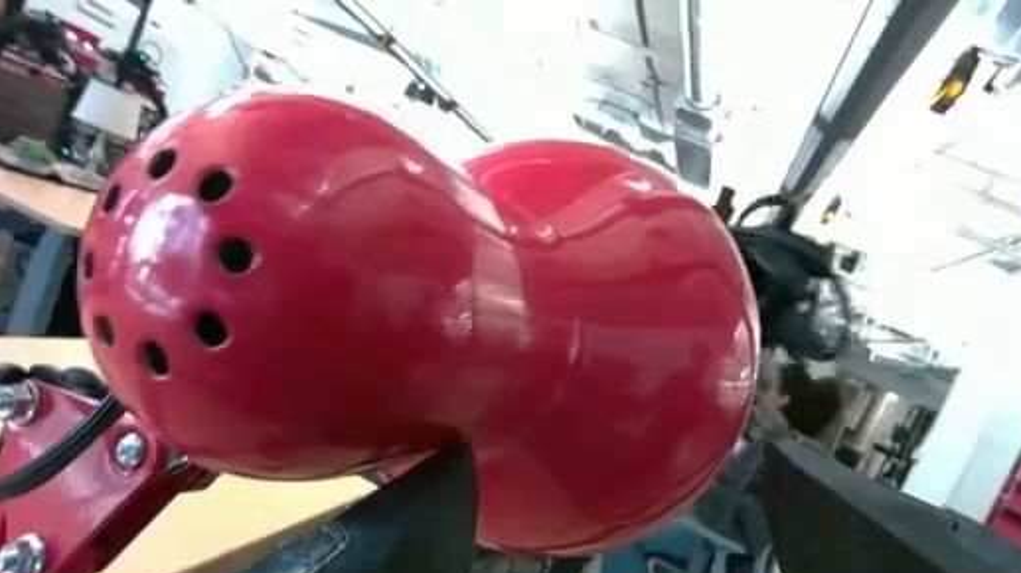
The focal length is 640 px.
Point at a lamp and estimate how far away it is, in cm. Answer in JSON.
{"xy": [107, 107], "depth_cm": 307.8}
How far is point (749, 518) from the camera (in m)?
2.377
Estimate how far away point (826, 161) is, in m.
2.867
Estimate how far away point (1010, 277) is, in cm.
440.4
